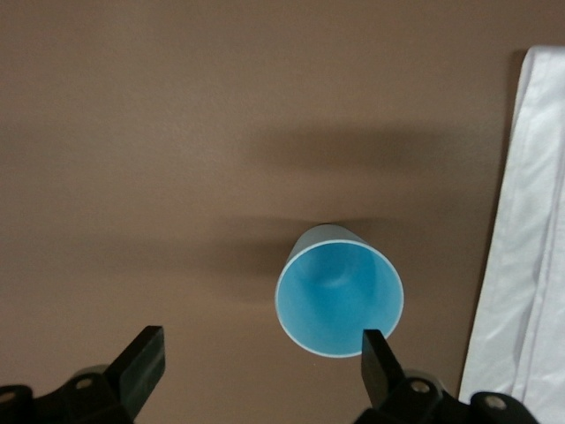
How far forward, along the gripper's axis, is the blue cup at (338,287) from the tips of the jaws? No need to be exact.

~0.12 m

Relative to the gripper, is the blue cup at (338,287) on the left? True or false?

false

